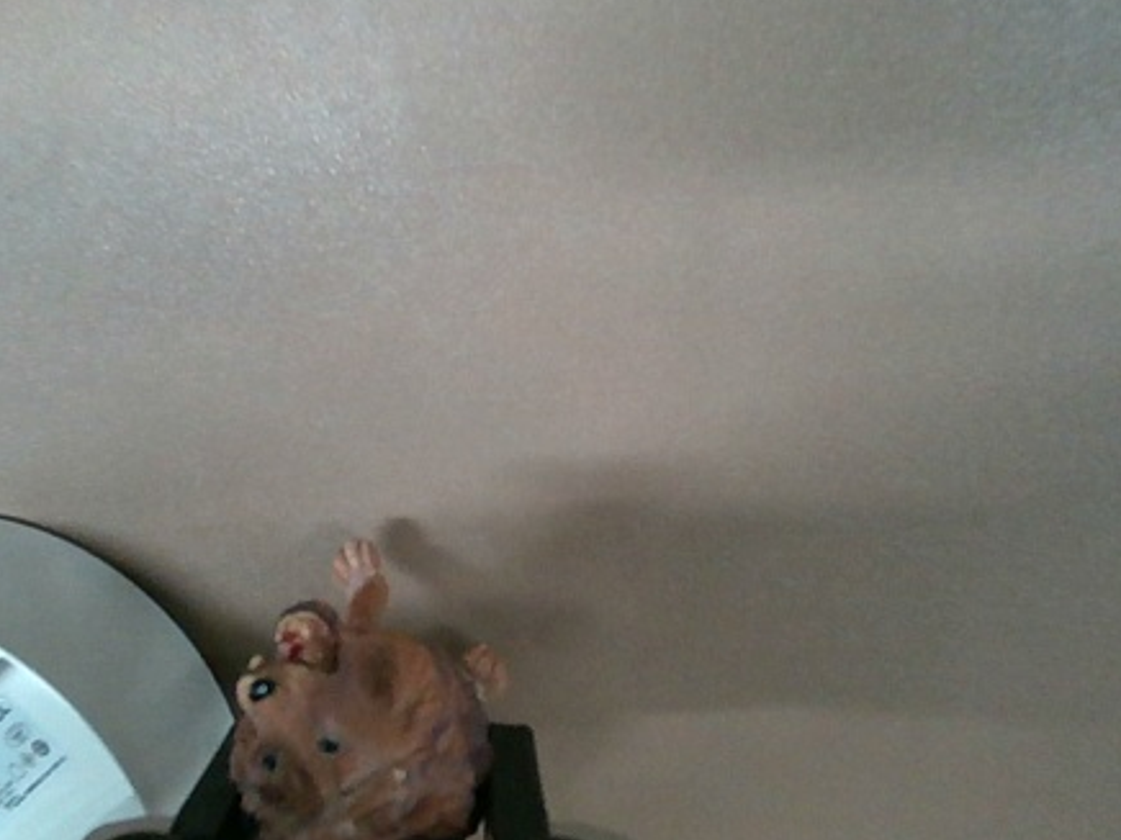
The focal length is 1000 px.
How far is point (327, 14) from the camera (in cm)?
16.5
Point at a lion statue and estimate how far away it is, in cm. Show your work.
Position in the image: (356, 756)
Endpoints: (235, 784), (473, 808)
Size in the image = √((473 − 235)² + (808 − 784)²) = 239 px
Real size ≈ 3.0 cm
Distance from the camera = focal length × real size / size in the image = 1000 × 3.0 / 239 = 12.6 cm
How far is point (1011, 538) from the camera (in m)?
0.170
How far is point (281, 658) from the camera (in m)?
0.123
